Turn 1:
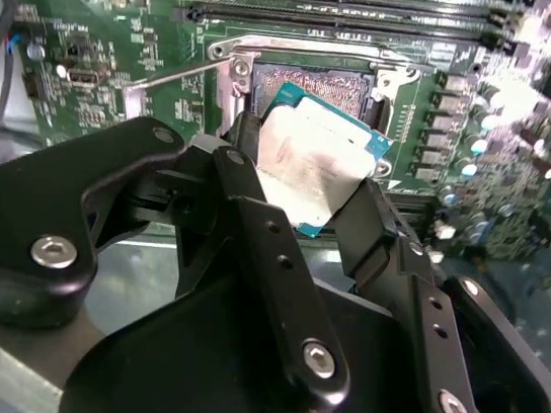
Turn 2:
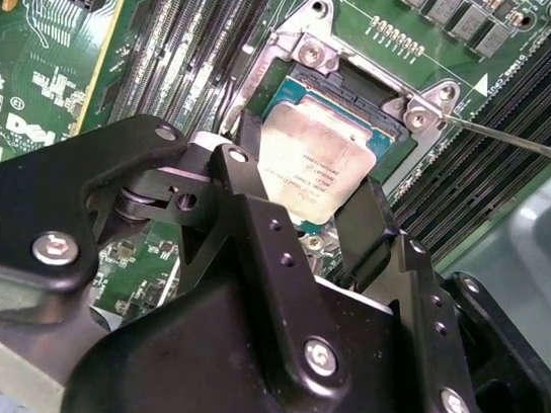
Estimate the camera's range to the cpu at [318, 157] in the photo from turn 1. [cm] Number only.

14.7

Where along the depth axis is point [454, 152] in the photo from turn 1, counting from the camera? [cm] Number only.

22.0

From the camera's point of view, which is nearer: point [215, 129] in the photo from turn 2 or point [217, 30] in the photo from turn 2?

point [217, 30] in the photo from turn 2

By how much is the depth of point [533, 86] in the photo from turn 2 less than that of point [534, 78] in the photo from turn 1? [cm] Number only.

5.2

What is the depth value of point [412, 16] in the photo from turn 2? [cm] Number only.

13.2

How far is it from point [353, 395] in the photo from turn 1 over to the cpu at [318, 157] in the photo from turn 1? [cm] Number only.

9.3

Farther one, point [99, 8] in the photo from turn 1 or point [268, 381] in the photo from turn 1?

point [99, 8] in the photo from turn 1

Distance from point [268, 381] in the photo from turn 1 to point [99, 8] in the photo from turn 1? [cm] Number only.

18.2

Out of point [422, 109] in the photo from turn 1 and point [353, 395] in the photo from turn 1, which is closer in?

point [353, 395] in the photo from turn 1

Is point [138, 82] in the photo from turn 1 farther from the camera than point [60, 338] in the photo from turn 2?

Yep.

